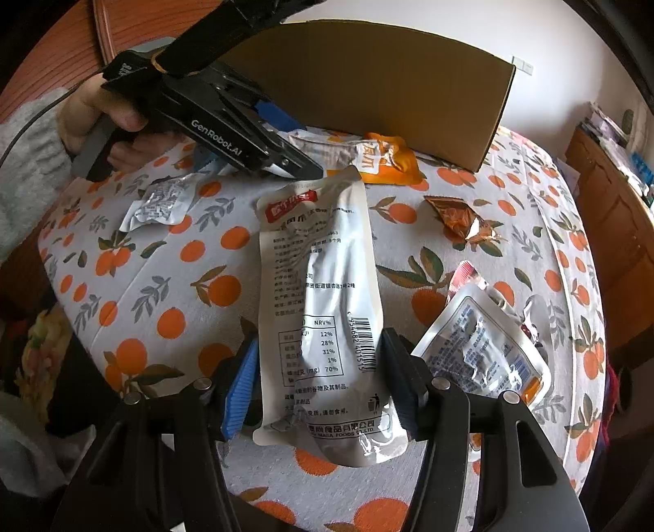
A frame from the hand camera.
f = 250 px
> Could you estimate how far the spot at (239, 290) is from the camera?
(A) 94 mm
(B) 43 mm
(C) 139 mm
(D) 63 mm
(C)
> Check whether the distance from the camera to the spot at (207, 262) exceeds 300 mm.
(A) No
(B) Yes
(A)
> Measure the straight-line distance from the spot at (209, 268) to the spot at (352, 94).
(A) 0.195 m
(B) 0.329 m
(A)
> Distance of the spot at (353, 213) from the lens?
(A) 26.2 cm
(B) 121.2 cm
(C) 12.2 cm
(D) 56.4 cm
(C)
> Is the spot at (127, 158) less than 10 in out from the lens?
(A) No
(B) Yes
(B)
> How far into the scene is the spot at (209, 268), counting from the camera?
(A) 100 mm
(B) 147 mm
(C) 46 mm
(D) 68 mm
(B)
